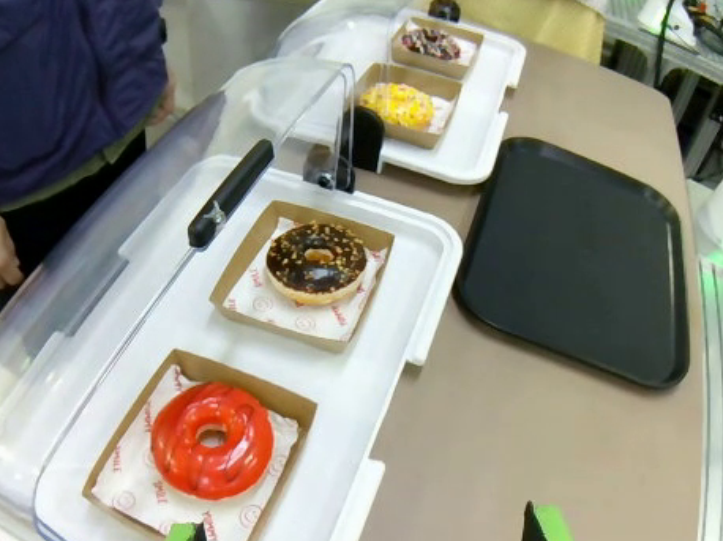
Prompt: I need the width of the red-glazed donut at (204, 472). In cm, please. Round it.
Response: 9 centimetres.

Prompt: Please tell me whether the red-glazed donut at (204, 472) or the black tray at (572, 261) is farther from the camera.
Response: The black tray.

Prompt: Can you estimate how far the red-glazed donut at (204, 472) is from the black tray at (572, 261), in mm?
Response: 451 millimetres.

